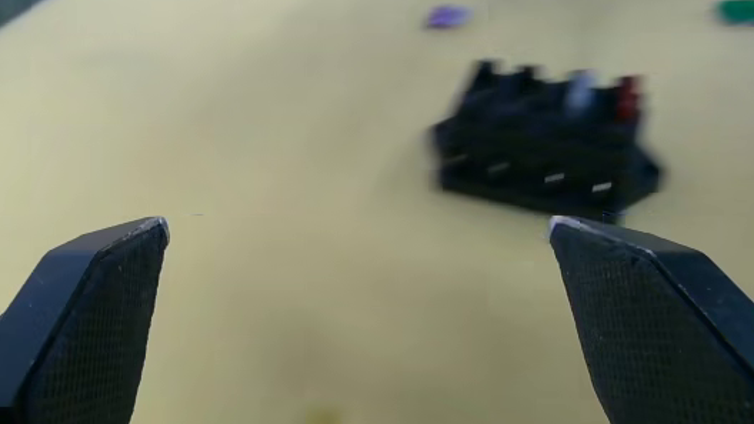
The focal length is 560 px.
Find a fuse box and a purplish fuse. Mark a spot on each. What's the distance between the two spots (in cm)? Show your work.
Fuse box: at (543, 144), depth ≈ 18.6 cm
Purplish fuse: at (447, 16), depth ≈ 30.2 cm
Offset across the image ≈ 7.7 cm
Depth offset = 30.2 - 18.6 = 11.6 cm
Total distance = sqrt(offset across the image^2 + depth offset^2) = sqrt(7.7^2 + 11.6^2) = 13.9 cm
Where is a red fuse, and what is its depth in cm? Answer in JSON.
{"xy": [624, 94], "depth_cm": 18.3}
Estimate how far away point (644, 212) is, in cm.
19.1
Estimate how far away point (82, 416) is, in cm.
6.6
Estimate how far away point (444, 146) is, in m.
0.208
